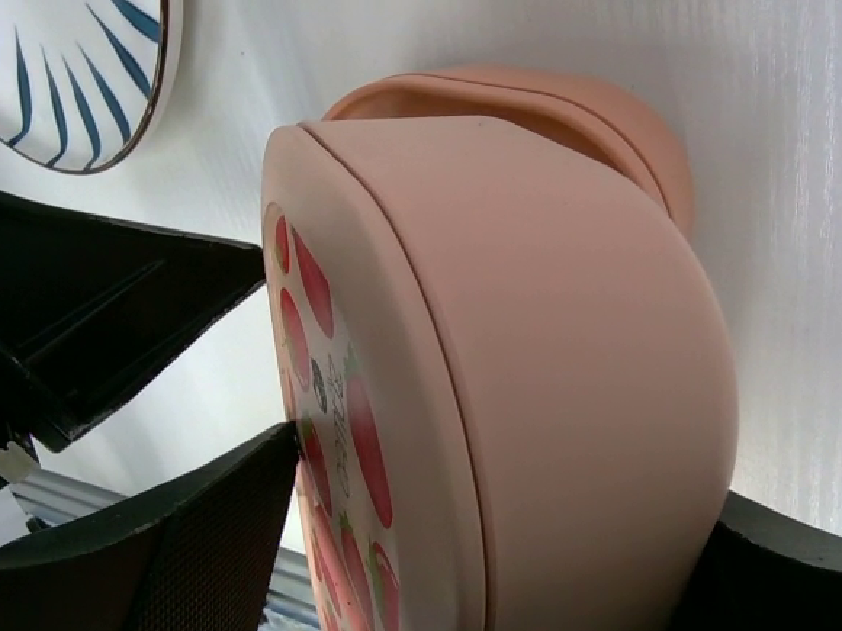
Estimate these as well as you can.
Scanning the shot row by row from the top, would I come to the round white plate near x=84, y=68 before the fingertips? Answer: yes
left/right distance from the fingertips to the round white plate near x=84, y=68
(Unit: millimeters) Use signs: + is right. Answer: -153
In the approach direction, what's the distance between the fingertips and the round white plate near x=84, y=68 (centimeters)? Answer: 16.4
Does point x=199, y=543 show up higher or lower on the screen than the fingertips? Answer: lower
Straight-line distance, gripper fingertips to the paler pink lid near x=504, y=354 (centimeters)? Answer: 8.5
